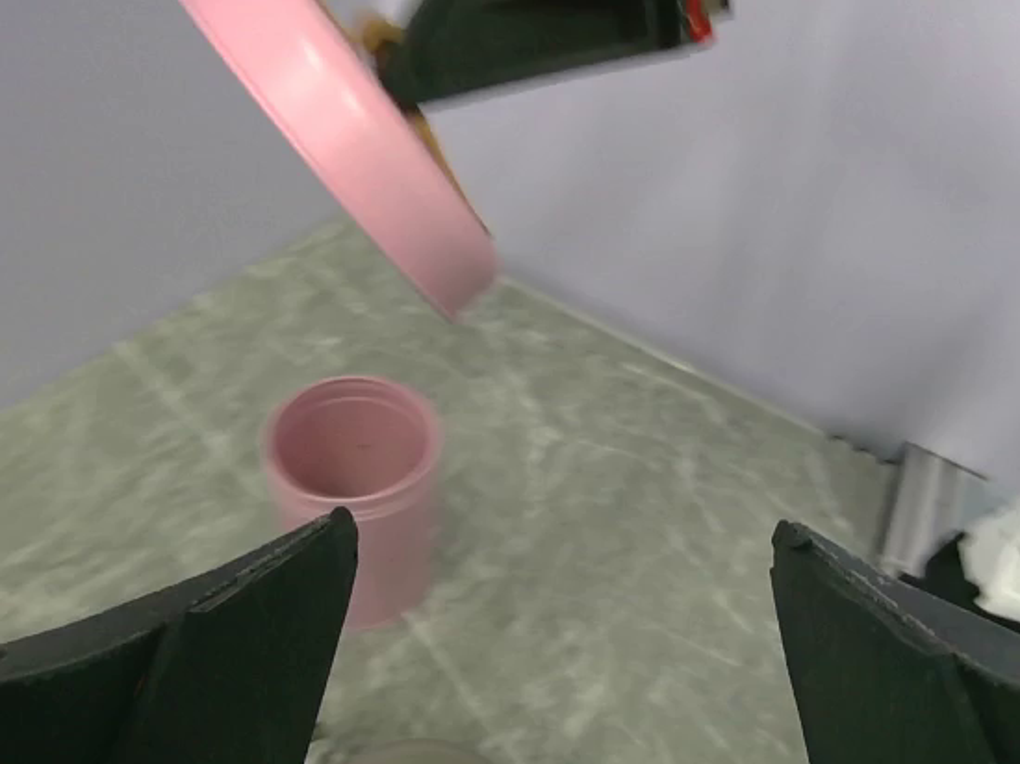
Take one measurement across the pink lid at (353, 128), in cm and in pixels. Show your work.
Physical size ≈ 2.3 cm
Edge pixels: (310, 164), (389, 100)
Size in pixels = √((389 − 310)² + (164 − 100)²) = 102 px
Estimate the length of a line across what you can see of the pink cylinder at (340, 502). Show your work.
Physical size ≈ 9.3 cm
Edge pixels: (277, 502), (433, 502)
Size in pixels = 433 − 277 = 156 px
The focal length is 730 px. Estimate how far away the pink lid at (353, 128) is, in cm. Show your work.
Depth = focal length × physical size ÷ size in pixels = 730 × 2.3 ÷ 102 = 16.5 cm
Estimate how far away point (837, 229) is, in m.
0.696
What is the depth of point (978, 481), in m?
0.788
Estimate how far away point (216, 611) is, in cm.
9.5
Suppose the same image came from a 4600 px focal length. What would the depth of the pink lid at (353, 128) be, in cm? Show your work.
Depth = focal length × physical size ÷ size in pixels = 4600 × 2.3 ÷ 102 = 103.7 cm
